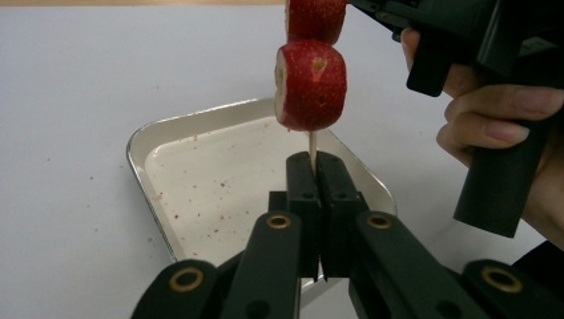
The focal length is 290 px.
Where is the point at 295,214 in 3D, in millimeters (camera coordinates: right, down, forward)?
(4, 15, 78)

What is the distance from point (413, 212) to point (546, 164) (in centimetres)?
10.3

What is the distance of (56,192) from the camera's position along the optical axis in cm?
17.4

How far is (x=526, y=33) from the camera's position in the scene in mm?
124

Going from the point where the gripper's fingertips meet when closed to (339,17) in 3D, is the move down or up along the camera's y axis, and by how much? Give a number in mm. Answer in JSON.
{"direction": "up", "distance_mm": 52}

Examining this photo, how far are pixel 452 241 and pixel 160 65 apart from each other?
0.305m

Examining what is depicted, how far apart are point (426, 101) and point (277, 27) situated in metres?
0.234

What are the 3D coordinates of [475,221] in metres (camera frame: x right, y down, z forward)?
(0.088, 0.028, 0.130)

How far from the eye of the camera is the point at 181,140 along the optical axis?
0.222m

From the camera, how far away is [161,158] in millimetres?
206

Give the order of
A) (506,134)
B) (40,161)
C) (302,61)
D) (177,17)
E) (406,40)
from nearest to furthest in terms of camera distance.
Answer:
(302,61) < (506,134) < (406,40) < (40,161) < (177,17)

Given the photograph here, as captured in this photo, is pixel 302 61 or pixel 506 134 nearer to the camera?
pixel 302 61

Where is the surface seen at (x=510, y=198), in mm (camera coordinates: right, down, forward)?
(100, 17, 125)

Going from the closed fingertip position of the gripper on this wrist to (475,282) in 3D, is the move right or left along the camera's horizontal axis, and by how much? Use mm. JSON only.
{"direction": "right", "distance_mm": 27}

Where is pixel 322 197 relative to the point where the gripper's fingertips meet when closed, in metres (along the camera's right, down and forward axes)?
(0.002, 0.005, -0.027)

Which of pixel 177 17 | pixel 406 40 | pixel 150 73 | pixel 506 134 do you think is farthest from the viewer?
pixel 177 17

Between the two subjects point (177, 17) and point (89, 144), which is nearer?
point (89, 144)

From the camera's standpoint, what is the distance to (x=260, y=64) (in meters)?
0.336

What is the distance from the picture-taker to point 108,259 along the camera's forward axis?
15.5 cm

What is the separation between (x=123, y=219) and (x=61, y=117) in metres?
0.107

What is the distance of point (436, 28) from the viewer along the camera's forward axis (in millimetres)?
136

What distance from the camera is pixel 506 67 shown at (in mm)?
125

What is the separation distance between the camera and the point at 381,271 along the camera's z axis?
56 mm

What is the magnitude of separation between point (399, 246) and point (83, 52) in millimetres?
327

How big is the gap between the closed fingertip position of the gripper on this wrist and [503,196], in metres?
0.089

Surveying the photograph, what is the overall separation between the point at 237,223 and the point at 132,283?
0.213ft

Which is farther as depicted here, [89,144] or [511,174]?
[89,144]
